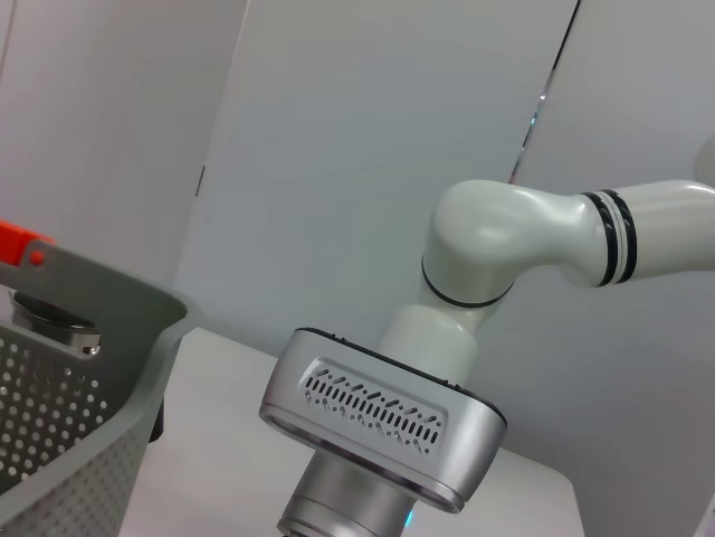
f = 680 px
Q: Give the depth of the surface at (194, 134) relative to the camera. Answer in centimetres. A rough figure will do.
A: ~88 centimetres.
Q: I want to know how far the surface at (495, 468) is from the camera. Answer in centimetres. A rough figure will do.
A: ~80 centimetres.
Q: How far is the surface at (564, 60) from me, looking through this camera? Answer in centimetres. A rough figure will do.
A: ~85 centimetres.
Q: Estimate the distance between the camera and the surface at (505, 320). Answer in centimetres. A rough figure will do.
A: ~91 centimetres.
